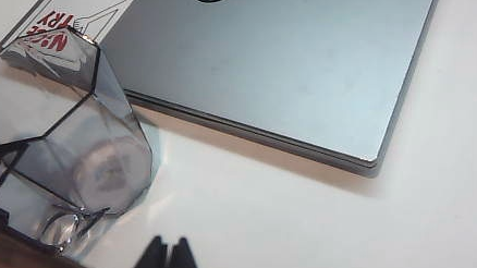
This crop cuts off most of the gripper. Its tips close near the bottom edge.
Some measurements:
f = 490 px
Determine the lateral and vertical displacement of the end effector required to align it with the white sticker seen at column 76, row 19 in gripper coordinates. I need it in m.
left by 0.117 meters, then down by 0.105 meters

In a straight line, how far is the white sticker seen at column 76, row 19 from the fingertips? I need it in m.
about 0.351 meters

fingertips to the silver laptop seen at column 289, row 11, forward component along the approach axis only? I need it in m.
about 0.266 meters

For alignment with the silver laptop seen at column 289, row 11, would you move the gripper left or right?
right

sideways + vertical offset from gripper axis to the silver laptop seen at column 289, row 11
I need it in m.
right by 0.055 meters, then down by 0.073 meters

